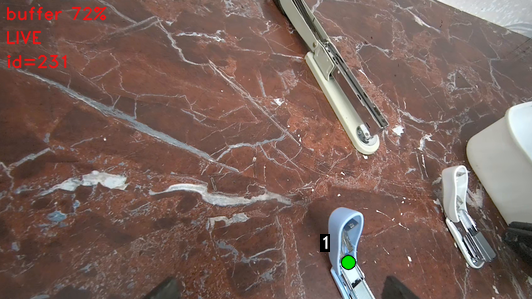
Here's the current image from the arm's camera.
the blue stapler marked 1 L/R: right
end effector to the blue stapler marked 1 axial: 2.8in
